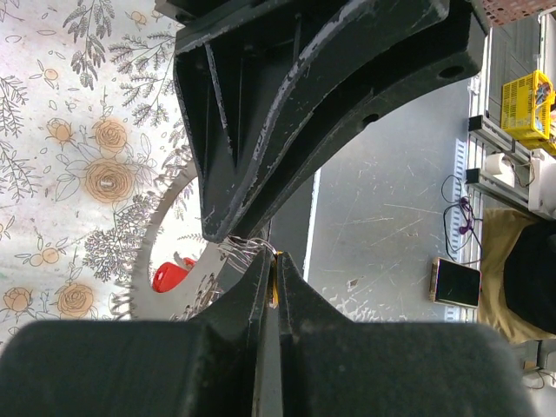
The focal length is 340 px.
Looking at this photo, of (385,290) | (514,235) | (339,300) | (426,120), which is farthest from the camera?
(514,235)

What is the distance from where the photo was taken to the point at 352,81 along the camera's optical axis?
119mm

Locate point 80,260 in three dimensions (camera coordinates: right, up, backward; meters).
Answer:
(-0.172, -0.041, -0.289)

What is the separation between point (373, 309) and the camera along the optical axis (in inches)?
19.63

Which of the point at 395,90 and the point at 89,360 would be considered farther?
the point at 395,90

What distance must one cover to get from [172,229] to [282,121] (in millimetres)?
253

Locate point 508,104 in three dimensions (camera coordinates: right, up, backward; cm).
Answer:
(191.8, 90.9, -280.2)

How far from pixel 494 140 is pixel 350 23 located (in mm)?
782

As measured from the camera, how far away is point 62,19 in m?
0.287

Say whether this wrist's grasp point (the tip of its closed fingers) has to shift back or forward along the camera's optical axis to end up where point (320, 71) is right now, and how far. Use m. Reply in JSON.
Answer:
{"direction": "back", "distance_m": 0.051}

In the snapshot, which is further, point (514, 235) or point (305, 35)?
point (514, 235)

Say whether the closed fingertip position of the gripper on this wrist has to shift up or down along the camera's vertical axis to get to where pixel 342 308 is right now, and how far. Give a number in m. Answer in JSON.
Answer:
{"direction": "down", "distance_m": 0.113}

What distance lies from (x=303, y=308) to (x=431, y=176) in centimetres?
58.9

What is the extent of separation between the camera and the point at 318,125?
12.9cm

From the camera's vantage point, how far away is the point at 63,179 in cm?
28.4

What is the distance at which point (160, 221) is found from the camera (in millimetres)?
329

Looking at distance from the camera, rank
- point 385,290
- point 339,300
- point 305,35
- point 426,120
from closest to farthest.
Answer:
1. point 305,35
2. point 339,300
3. point 385,290
4. point 426,120

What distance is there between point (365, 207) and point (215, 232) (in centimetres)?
38.5

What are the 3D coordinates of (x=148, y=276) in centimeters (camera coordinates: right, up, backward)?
(-12.5, -6.0, -31.9)

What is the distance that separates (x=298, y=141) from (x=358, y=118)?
0.97 inches

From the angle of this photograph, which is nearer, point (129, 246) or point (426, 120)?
point (129, 246)

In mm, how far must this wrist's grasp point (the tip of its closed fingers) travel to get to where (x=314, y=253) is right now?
293

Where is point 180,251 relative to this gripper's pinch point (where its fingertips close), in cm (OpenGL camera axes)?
(-9.6, -2.0, -19.0)

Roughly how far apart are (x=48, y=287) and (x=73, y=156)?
0.112 meters

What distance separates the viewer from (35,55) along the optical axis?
0.903 ft

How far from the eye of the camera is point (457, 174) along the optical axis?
0.655 metres

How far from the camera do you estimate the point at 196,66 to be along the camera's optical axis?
13.9cm
